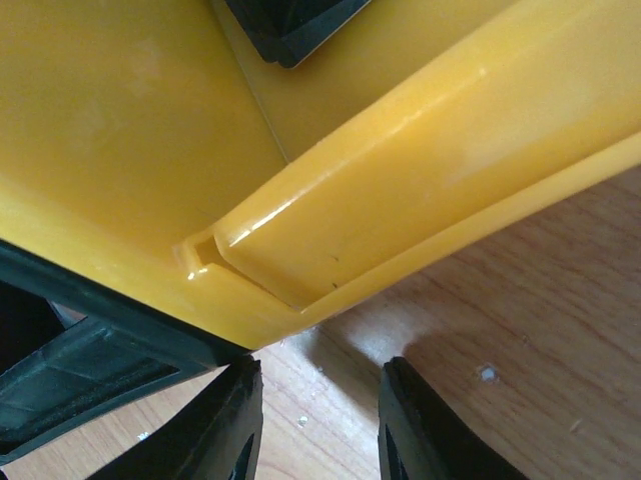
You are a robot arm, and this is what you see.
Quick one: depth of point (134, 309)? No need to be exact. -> 0.06 m
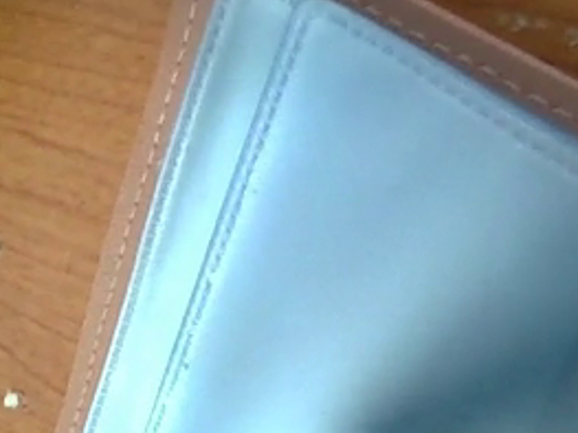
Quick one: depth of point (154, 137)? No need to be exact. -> 0.13 m
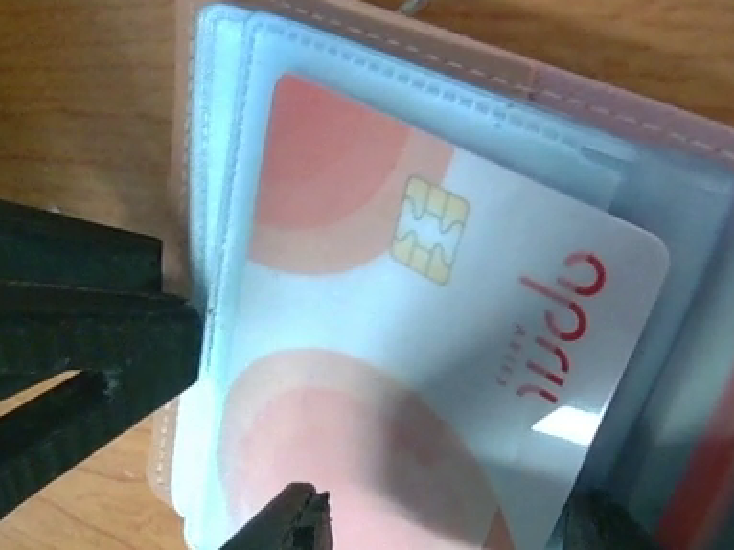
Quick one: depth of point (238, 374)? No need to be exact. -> 0.12 m
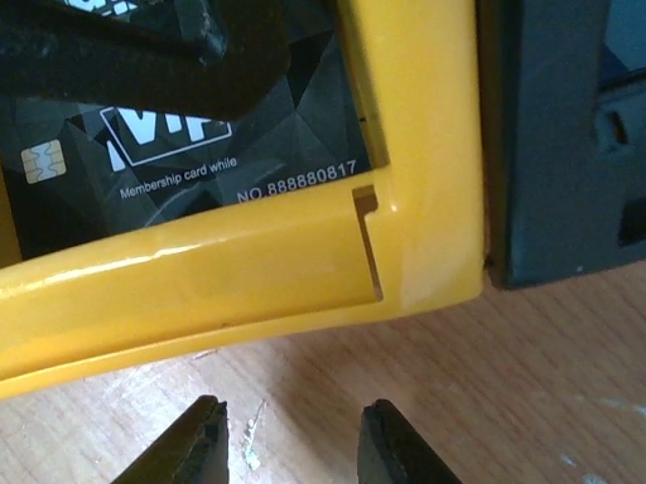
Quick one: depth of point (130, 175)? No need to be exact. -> 0.11 m
